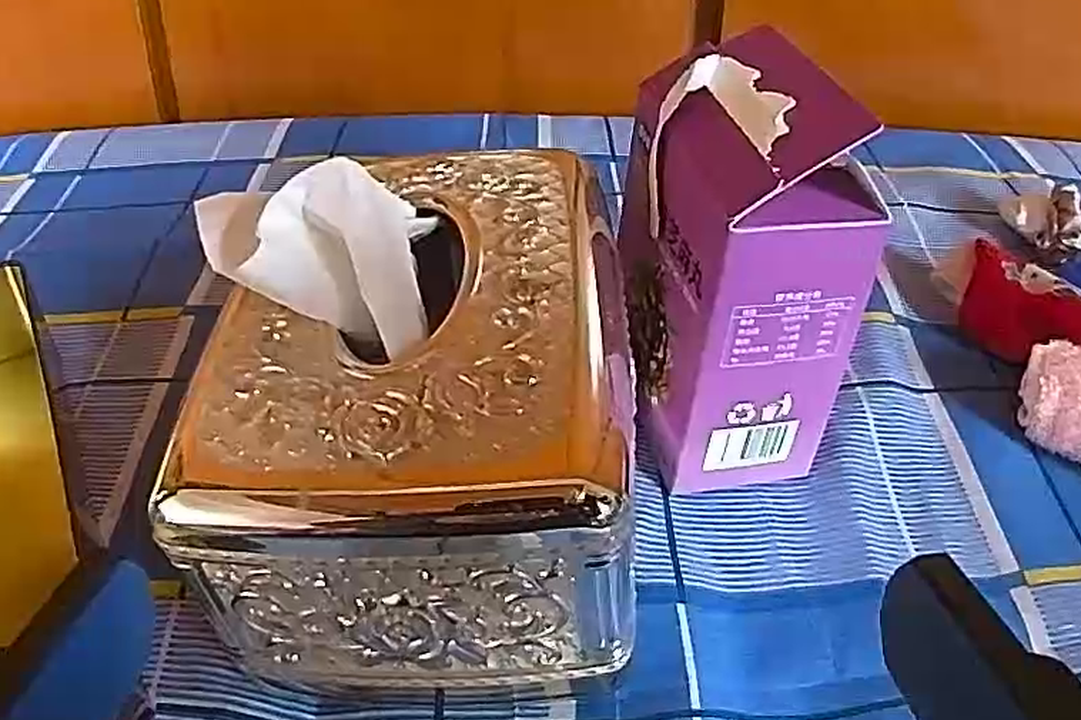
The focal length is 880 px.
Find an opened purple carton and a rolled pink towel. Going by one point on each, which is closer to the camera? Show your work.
Opened purple carton: at (745, 271), depth ~ 25.9 cm
Rolled pink towel: at (1070, 395), depth ~ 32.0 cm
Depths: 25.9 < 32.0
Closer to the camera: opened purple carton
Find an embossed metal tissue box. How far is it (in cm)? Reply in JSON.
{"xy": [402, 428], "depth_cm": 20.4}
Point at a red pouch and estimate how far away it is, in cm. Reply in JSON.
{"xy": [1021, 301], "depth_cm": 37.3}
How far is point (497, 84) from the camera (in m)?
0.60
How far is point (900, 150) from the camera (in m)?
0.55
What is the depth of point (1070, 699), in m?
0.07
